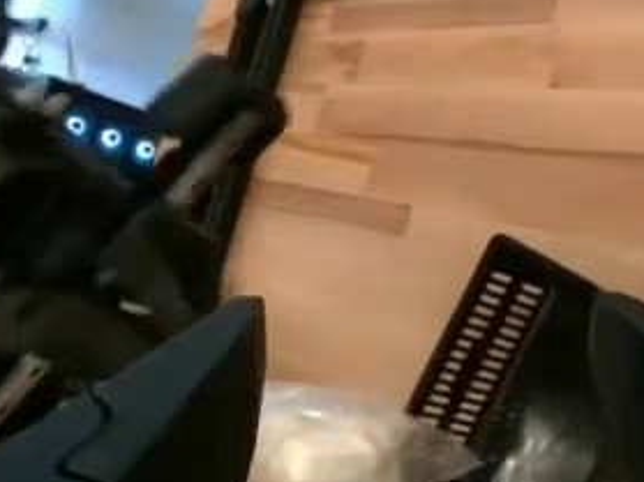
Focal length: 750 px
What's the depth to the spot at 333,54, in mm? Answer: approx. 622 millimeters
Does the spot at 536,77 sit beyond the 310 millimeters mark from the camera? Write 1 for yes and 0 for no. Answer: 1
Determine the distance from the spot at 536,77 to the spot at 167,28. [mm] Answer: approx. 2465 millimeters
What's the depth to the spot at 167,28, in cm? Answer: approx. 273.0 centimeters
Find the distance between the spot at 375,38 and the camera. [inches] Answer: approx. 23.1 inches
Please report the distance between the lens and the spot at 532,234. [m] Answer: approx. 0.437 meters
